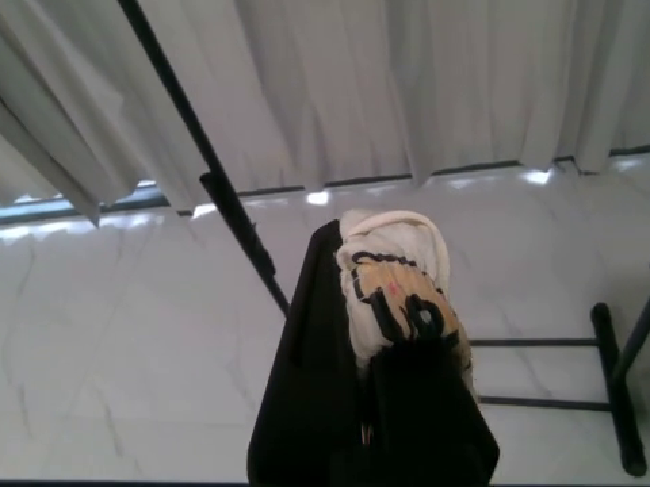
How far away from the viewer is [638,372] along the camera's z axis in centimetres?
106.8

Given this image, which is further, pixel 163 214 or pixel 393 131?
pixel 163 214

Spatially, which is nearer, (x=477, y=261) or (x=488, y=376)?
(x=488, y=376)

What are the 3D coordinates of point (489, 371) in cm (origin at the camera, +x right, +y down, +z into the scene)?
(42.5, 33.2, 114.4)

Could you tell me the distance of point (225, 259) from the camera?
1610 mm

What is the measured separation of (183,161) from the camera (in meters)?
1.66

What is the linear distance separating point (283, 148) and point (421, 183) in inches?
20.31

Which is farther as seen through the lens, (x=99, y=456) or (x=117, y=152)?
(x=117, y=152)

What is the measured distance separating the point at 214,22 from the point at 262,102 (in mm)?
283

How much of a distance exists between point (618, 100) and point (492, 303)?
0.67 metres

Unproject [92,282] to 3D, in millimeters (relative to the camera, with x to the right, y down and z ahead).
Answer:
(-908, 152, 1673)

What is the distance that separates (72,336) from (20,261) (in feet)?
1.88

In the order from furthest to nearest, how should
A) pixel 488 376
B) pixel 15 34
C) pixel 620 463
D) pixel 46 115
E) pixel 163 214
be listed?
1. pixel 163 214
2. pixel 46 115
3. pixel 15 34
4. pixel 488 376
5. pixel 620 463

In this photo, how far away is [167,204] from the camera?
184.2cm

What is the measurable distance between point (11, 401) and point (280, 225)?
3.583 ft

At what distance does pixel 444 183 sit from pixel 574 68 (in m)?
0.52

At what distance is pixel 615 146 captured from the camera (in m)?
1.46

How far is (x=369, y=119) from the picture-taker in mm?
1509

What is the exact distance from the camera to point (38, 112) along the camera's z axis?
4.798ft

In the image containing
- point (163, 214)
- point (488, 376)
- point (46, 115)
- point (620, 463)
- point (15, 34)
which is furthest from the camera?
point (163, 214)

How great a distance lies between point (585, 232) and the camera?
1.35 metres

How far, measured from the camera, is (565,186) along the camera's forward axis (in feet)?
4.83

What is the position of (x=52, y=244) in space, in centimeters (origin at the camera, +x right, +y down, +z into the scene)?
(-119.3, 0.3, 186.0)
